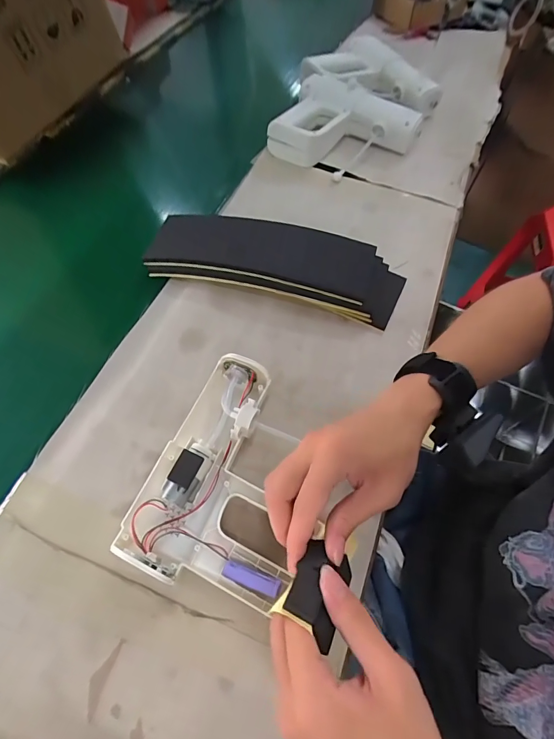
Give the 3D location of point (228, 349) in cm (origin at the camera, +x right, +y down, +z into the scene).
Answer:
(-5.8, -2.4, 46.8)

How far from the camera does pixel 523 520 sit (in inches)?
14.95

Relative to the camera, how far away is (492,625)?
347mm

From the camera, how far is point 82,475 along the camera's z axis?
1.275 ft

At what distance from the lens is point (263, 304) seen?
1.638ft

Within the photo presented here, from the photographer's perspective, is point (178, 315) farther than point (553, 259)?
No

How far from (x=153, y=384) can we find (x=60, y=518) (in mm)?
158

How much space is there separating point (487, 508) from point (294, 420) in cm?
23.1

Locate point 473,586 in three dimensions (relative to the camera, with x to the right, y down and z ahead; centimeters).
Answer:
(19.9, 22.0, 39.6)

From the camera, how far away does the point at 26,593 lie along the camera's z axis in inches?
13.37

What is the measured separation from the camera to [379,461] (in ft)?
0.889

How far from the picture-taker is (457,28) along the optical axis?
0.837 m

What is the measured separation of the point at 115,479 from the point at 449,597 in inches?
14.25

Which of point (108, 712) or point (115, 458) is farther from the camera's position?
point (115, 458)

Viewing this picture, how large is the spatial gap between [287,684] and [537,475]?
0.333 m

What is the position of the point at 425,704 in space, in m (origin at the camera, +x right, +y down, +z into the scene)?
(0.081, 0.181, 0.211)

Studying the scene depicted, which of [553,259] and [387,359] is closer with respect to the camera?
[387,359]

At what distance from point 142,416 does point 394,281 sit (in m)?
0.364

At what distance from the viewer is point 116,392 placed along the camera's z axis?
1.434ft

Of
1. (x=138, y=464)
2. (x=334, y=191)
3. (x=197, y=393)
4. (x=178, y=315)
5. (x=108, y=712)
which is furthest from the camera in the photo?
(x=334, y=191)

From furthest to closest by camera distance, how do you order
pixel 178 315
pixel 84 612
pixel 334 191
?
pixel 334 191 → pixel 178 315 → pixel 84 612

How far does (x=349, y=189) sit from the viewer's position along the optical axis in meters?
0.622

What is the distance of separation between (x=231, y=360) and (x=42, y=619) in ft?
0.917
